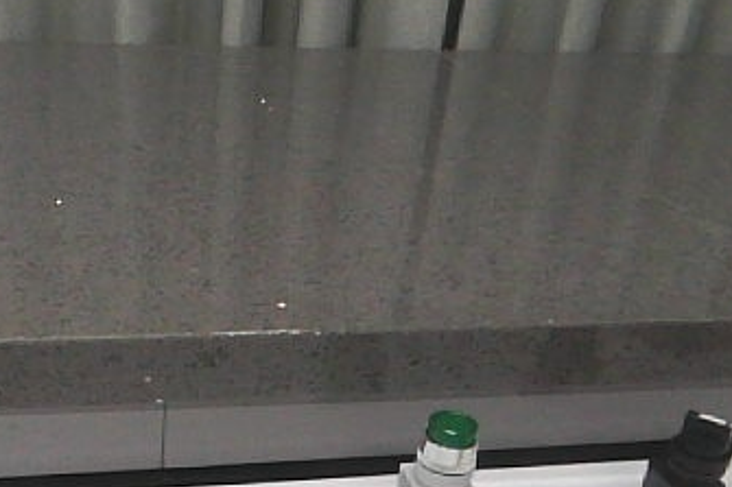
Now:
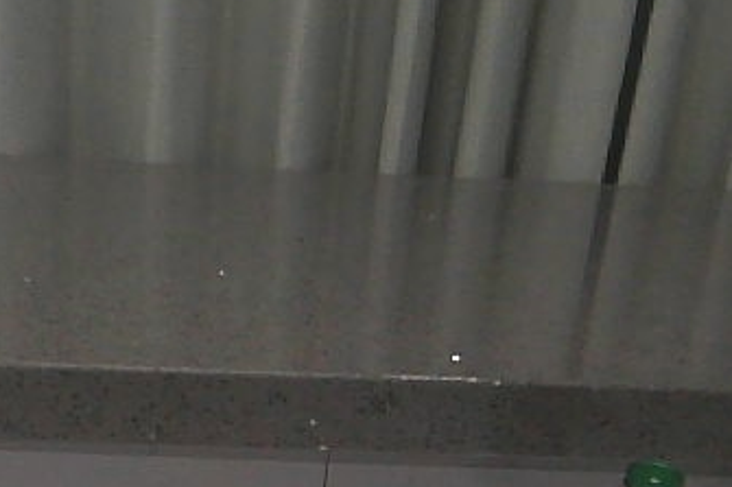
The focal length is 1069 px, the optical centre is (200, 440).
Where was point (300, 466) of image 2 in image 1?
[139, 416]
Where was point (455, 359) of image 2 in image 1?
[281, 306]
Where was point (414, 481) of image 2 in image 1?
[246, 421]
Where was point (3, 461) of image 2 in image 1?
out of view
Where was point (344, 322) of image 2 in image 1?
[176, 262]
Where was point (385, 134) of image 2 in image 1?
[227, 4]
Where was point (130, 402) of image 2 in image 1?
out of view
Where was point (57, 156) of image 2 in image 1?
out of view
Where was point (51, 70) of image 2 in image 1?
out of view
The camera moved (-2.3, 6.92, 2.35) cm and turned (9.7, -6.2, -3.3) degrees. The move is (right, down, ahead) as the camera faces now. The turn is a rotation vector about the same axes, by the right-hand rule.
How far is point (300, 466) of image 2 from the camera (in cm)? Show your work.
In image 1: (139, 416)
Lens distortion: small
Corrected for the turn = (139, 416) rotated by (-9.7, 6.2, 3.3) degrees = (251, 598)
Disparity in y = 598 - 466 = 132 px
Pixels from centre = 598 - 440 = 158 px
Depth = (focal length · move down - pixels from centre · move ahead) / disparity = (1069 · 6.92 - 158 · 2.35) / 132 = (7397.48 - 371.3) / 132 = 7026.18 / 132 = 53.2 cm
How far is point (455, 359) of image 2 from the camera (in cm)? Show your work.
In image 1: (281, 306)
Lens distortion: small
Corrected for the turn = (281, 306) rotated by (-9.7, 6.2, 3.3) degrees = (401, 495)
Disparity in y = 495 - 359 = 136 px
Pixels from centre = 495 - 440 = 55 px
Depth = (focal length · move down - pixels from centre · move ahead) / disparity = (1069 · 6.92 - 55 · 2.35) / 136 = (7397.48 - 129.25) / 136 = 7268.23 / 136 = 53.4 cm
